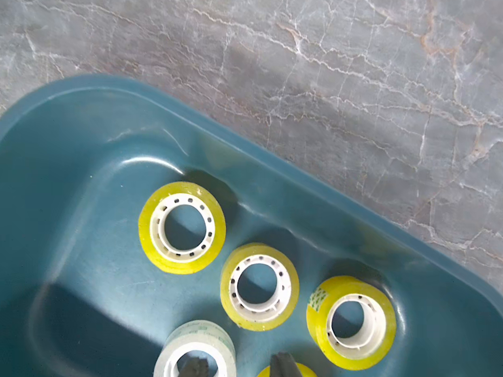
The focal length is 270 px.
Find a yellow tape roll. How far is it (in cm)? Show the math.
Location: (181, 262)
Edges: (138, 227), (225, 227)
Size in the image = 225 - 138 = 87 px
Real size ≈ 4.7 cm
Depth = focal length · real size / size in the image = 270 · 4.7 / 87 = 14.6 cm
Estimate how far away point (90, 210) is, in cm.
16.1
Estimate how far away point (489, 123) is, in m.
0.177
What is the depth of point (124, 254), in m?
0.163
